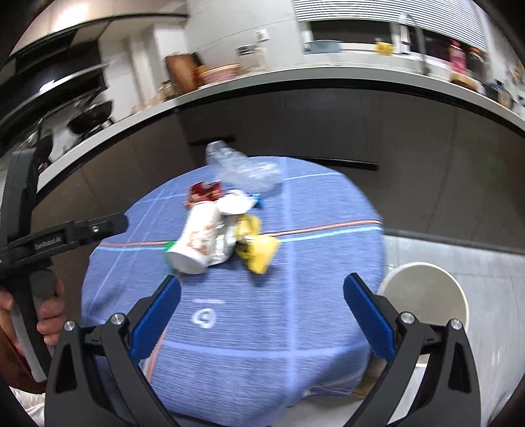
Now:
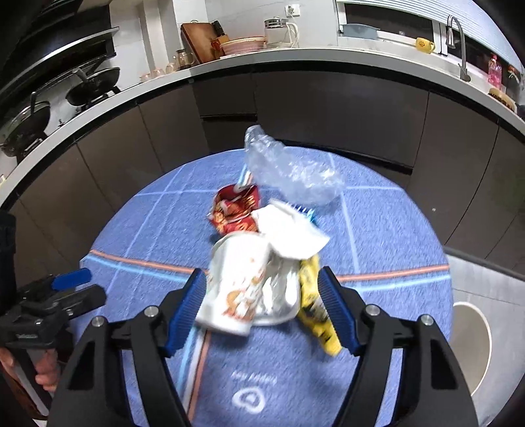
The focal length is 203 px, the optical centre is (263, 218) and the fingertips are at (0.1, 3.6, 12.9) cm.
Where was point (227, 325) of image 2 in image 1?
[188, 253]
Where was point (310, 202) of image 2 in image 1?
[256, 189]
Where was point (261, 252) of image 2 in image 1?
[211, 211]
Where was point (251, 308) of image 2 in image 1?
[204, 244]
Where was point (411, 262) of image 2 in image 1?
[337, 220]
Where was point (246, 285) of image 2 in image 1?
[201, 229]
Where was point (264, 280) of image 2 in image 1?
[216, 232]
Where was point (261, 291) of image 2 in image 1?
[214, 239]
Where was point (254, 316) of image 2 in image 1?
[209, 254]
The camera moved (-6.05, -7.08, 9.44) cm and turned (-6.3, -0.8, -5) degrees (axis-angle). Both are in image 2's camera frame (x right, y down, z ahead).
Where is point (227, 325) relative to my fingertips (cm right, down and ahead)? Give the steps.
In image 1: (188, 253)
Lens distortion: too large to triangulate
Depth by eye ≈ 13.3 cm
Right of the camera ≈ -2.6 cm
Down from the camera ≈ 7.8 cm
From the fingertips = (right, down, depth) − fingertips = (-2.6, 7.8, 13.3) − (0.1, 3.6, 12.9) = (-2.7, 4.2, 0.4) cm
Between the fingers? no
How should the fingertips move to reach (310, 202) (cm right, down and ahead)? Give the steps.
In image 1: (256, 189)
Lens distortion: small
Without the rotation = (256, 189) rotated by (6.3, 0.8, 5) degrees = (262, 165)
Disparity in x = 262 − 310 = -48 px
Pixels from centre = 262 − 263 = -1 px
Depth = (focal length × move right − pixels from centre × move ahead) / disparity = (203 × (-6.05) − (-1) × 9.44) / (-48) = (-1228.15 − (-9.44)) / (-48) = -1218.71 / (-48) = 25.4 cm
Right of the camera ≈ 6.1 cm
Down from the camera ≈ -2.1 cm
From the fingertips = (right, down, depth) − fingertips = (6.1, -2.1, 25.4) − (0.1, 3.6, 12.9) = (6.0, -5.7, 12.5) cm
Between the fingers? no
